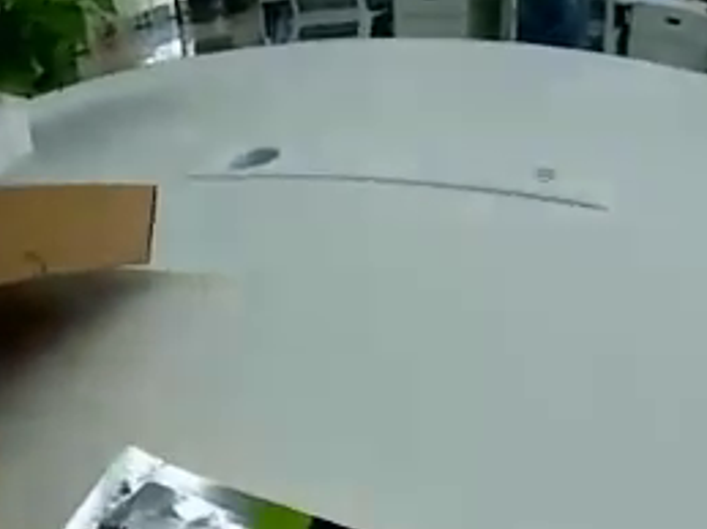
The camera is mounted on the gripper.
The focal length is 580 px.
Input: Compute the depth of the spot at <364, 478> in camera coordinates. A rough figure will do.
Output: Its depth is about 17 cm.
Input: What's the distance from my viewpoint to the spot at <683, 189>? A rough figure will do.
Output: About 34 cm from the camera.
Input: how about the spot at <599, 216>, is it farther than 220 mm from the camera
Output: yes
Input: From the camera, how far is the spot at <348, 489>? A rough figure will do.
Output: That's 17 cm.
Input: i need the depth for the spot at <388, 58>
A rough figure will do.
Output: Approximately 76 cm.
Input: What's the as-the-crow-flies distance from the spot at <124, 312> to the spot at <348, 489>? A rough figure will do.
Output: About 17 cm apart.
